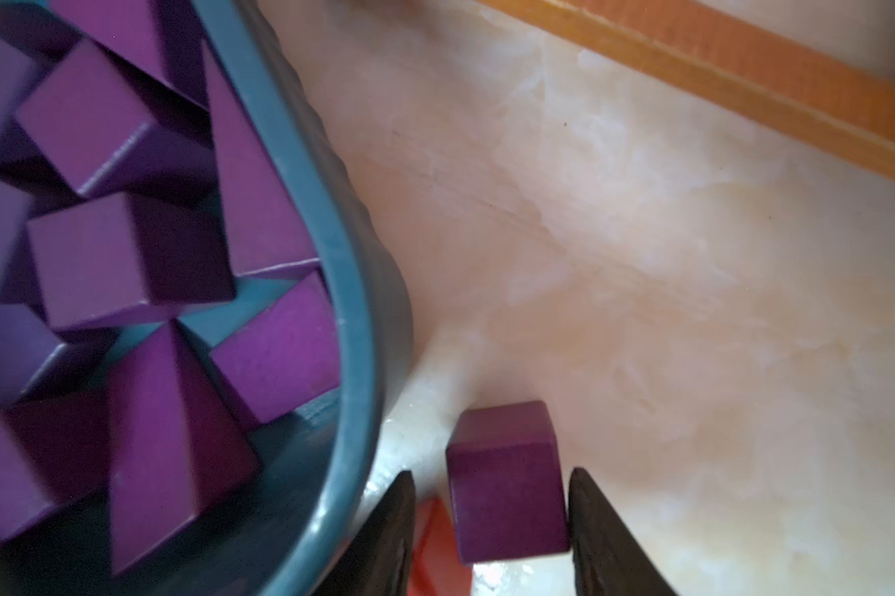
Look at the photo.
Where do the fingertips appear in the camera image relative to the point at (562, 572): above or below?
In the camera image, the fingertips are above the point at (562, 572).
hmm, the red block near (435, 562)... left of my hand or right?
Left, I think.
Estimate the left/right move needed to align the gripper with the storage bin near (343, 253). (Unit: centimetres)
It's 2.2 cm left.
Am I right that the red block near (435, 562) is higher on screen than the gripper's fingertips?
No.
